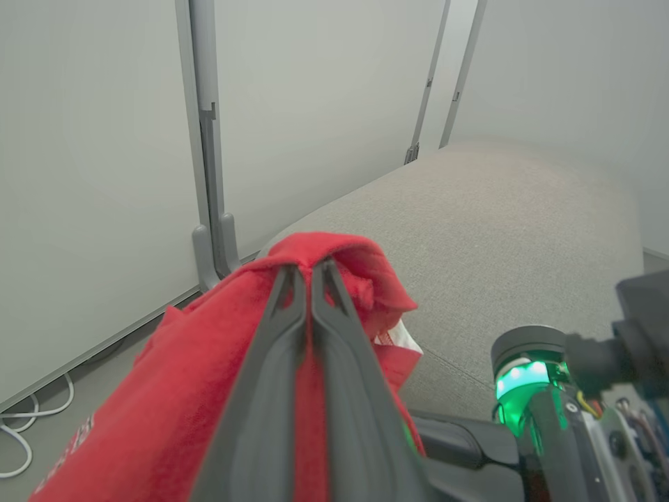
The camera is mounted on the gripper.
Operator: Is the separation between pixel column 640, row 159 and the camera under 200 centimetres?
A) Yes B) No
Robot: A)
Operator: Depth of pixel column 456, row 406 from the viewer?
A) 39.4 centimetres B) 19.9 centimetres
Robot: A)
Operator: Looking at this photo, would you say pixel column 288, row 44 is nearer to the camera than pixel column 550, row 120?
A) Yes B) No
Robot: A)
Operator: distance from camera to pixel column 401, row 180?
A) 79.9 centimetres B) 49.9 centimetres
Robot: A)
